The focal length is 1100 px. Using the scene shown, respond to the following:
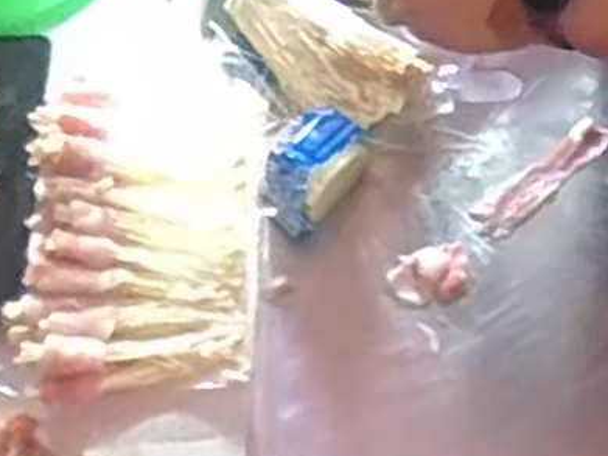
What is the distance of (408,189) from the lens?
0.674 meters

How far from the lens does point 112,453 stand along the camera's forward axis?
618 millimetres

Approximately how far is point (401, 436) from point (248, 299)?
11.7cm

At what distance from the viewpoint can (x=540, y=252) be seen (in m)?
0.645

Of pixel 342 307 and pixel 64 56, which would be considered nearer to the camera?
pixel 342 307

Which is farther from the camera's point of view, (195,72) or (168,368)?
(195,72)

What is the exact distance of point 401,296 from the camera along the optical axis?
0.641 m

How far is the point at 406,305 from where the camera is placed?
639mm

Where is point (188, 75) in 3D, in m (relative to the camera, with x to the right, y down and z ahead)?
(-0.074, -0.099, 0.711)

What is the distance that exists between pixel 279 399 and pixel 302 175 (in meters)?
0.129

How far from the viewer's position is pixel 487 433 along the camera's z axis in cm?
62.0

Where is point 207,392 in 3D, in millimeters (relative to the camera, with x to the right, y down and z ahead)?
(-54, 92, 627)

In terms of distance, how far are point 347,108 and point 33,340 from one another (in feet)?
0.776

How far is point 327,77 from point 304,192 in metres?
0.083

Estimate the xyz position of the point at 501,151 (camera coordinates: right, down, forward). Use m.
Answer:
(0.123, -0.048, 0.684)

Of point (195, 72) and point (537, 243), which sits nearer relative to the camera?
point (537, 243)

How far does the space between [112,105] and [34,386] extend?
0.174 meters

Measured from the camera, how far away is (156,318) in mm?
624

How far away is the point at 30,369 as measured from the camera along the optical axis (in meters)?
0.600

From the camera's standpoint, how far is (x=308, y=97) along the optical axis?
2.269 ft

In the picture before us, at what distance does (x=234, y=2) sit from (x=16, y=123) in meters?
0.162
